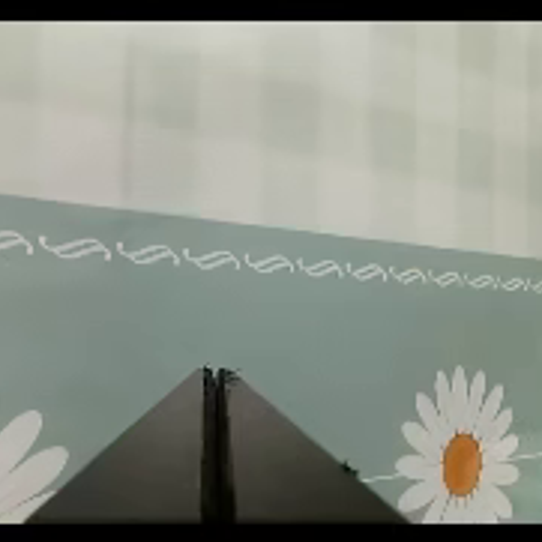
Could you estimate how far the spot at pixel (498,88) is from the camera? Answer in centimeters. I'd say 48.3 centimeters.
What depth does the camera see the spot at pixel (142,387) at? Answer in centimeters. Roughly 30.8 centimeters.
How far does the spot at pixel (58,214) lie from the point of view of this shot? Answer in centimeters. Close to 28.8 centimeters.
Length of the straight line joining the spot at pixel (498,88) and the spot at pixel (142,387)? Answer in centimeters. Around 31.8 centimeters, point to point.
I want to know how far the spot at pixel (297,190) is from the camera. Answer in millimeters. 370 millimeters, roughly.
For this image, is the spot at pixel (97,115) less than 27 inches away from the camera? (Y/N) Y
